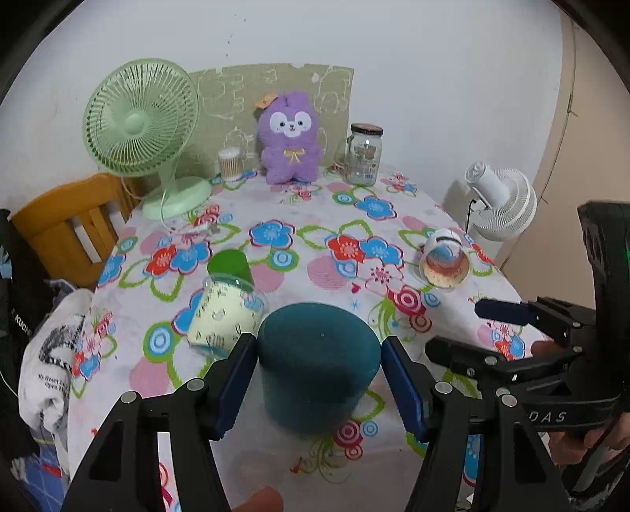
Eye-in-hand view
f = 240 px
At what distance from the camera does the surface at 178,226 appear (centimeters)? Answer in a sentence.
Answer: The surface at 178,226 appears at a camera distance of 39.5 cm.
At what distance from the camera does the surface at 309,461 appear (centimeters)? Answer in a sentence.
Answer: The surface at 309,461 appears at a camera distance of 16.9 cm.
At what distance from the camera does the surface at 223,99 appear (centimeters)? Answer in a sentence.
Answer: The surface at 223,99 appears at a camera distance of 41.7 cm.
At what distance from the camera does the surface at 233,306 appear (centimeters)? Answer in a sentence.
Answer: The surface at 233,306 appears at a camera distance of 20.8 cm.
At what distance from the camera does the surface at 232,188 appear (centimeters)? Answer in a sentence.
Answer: The surface at 232,188 appears at a camera distance of 50.0 cm.
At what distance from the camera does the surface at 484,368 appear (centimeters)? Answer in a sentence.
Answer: The surface at 484,368 appears at a camera distance of 9.6 cm.
